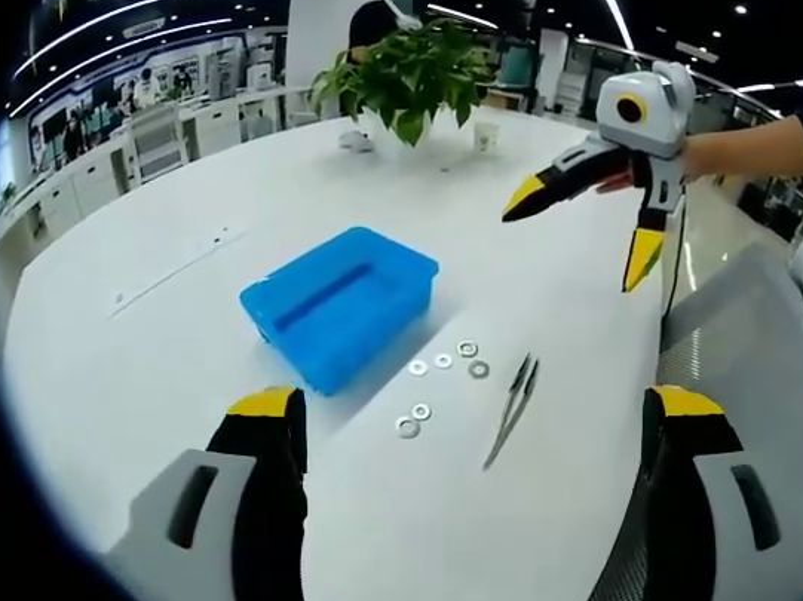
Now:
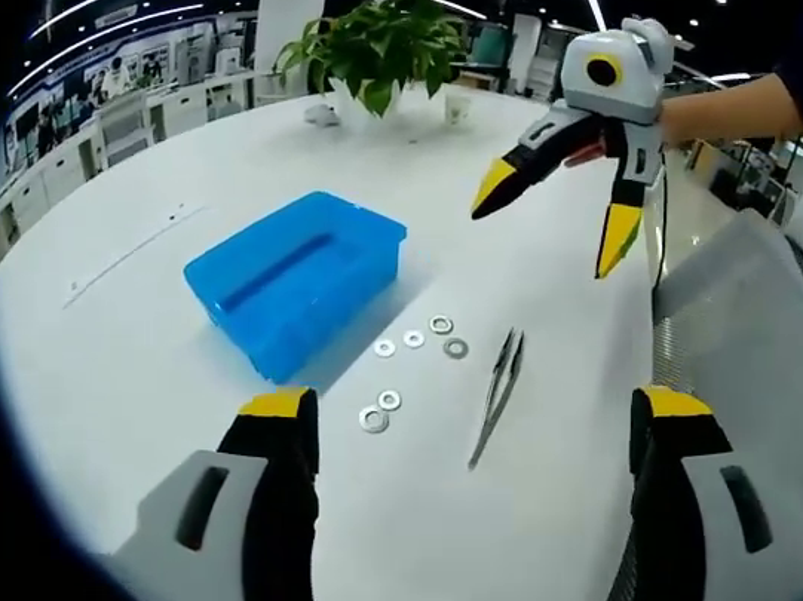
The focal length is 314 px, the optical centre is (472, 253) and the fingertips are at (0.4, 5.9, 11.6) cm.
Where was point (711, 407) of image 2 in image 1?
[722, 407]
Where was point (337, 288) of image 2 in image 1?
[379, 318]
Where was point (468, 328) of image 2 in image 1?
[490, 352]
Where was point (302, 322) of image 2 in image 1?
[347, 345]
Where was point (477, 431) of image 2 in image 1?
[492, 440]
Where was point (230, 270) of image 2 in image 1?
[281, 296]
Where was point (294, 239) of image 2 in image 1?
[337, 269]
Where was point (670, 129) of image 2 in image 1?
[691, 164]
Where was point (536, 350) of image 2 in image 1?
[549, 374]
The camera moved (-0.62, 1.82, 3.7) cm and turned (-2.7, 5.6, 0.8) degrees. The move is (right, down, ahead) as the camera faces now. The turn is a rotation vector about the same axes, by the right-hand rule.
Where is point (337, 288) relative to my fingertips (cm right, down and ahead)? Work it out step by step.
Match in image 1: (379, 318)
Lens distortion: too large to triangulate
Estimated depth ≈ 20.3 cm
Right of the camera ≈ -9.4 cm
Down from the camera ≈ 2.4 cm
Offset = (right, down, depth) − fingertips = (-9.4, 2.4, 20.3) − (0.4, 5.9, 11.6) = (-9.8, -3.5, 8.7) cm
Is that point where the fingertips would close? no
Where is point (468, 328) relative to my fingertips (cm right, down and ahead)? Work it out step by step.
Match in image 1: (490, 352)
Lens distortion: small
Without the rotation = (490, 352) rotated by (2.7, -5.6, -0.8) degrees = (461, 336)
Shift in y = 336 − 328 = 8 px, too small to triangulate
Estimated depth ≈ 25.3 cm
Right of the camera ≈ -0.3 cm
Down from the camera ≈ 6.2 cm
Offset = (right, down, depth) − fingertips = (-0.3, 6.2, 25.3) − (0.4, 5.9, 11.6) = (-0.7, 0.3, 13.7) cm
Is that point where the fingertips would close? no
